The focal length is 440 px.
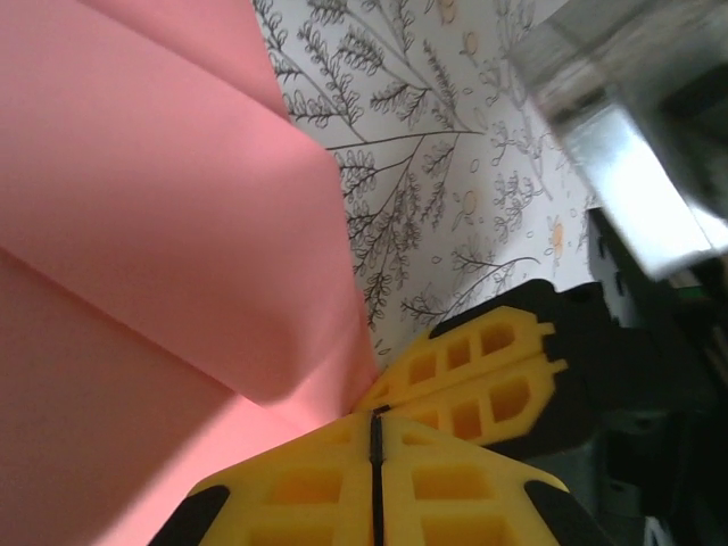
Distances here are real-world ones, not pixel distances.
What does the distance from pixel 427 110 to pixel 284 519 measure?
12.1 centimetres

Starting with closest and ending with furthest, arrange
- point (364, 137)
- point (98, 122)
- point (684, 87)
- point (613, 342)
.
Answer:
point (684, 87) < point (98, 122) < point (613, 342) < point (364, 137)

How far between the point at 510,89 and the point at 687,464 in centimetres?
14.3

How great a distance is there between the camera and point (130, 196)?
0.080m

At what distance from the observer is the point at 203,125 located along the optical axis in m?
0.087

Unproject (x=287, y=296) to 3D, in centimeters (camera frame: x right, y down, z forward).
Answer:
(-2.0, 0.5, 10.8)

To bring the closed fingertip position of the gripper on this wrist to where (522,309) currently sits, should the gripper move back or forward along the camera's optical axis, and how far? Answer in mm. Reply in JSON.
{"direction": "forward", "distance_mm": 23}

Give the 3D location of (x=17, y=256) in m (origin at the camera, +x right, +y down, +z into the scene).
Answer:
(-0.055, -0.003, 0.069)

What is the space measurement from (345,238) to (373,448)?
0.061m

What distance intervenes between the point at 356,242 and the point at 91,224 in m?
0.066

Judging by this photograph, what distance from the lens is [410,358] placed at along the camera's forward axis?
0.132 metres

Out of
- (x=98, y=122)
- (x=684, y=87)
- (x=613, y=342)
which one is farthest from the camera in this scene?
(x=613, y=342)

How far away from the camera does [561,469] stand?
8.5cm

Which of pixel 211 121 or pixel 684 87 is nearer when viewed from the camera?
pixel 684 87

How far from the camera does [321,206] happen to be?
11.2cm

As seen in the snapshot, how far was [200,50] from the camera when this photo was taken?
8.5 cm

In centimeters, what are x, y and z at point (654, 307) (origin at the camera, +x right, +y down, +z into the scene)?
(6.3, 0.7, 9.7)

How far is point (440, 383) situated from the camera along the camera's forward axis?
0.116 metres

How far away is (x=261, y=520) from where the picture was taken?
5.7 centimetres

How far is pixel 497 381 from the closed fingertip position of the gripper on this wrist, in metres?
0.032

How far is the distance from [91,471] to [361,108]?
10.2 cm

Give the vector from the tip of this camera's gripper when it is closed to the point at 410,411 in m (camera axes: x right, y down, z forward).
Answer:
(0.009, 0.002, 0.023)

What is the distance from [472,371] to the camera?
4.38 inches

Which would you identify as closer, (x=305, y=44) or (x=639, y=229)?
(x=639, y=229)

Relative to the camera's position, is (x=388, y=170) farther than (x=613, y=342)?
Yes

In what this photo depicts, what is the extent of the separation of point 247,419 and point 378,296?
2.03 inches

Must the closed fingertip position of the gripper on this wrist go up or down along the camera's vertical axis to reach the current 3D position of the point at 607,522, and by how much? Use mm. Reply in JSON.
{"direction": "down", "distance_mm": 25}
